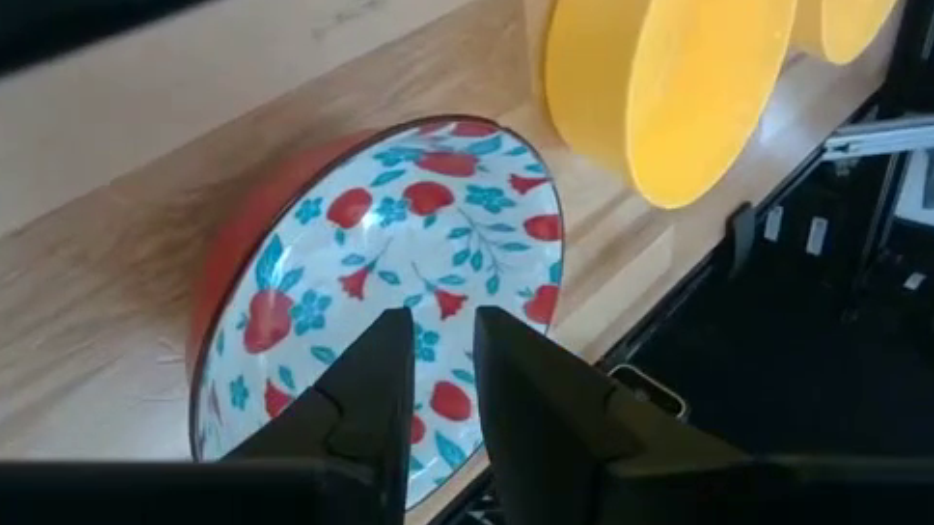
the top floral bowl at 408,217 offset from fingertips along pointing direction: 92 mm
